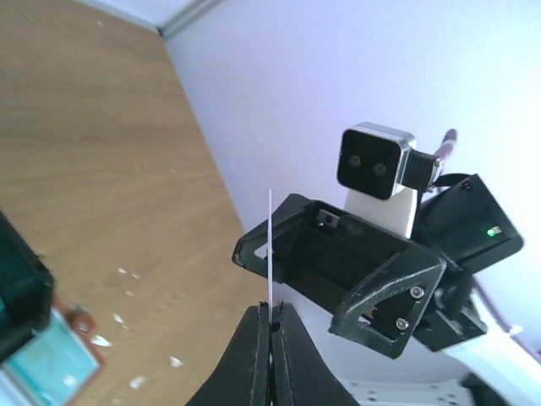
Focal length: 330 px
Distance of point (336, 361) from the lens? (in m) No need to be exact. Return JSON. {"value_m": 0.81}
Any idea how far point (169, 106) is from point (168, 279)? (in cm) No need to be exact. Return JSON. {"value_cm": 35}
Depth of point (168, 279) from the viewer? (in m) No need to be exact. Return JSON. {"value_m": 0.51}
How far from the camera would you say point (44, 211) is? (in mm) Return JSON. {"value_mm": 376}
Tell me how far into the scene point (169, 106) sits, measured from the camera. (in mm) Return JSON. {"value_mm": 662}
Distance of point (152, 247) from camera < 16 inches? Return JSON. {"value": false}
